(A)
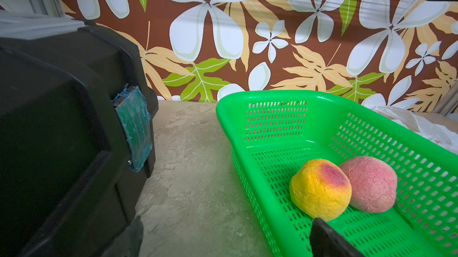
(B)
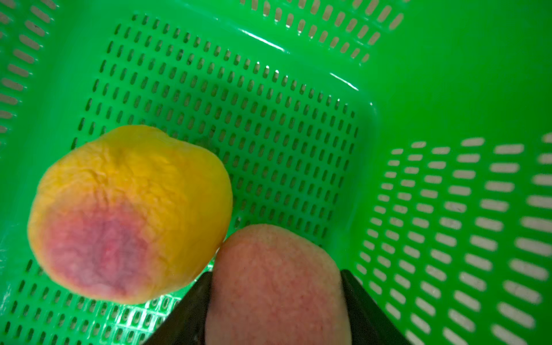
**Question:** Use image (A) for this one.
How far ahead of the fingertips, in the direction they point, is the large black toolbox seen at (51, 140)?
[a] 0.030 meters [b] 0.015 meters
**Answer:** [b]

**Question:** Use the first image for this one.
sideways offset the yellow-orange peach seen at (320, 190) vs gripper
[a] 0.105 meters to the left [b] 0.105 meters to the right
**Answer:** [b]

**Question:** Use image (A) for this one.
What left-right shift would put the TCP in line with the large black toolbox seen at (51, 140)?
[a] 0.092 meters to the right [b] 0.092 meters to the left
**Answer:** [b]

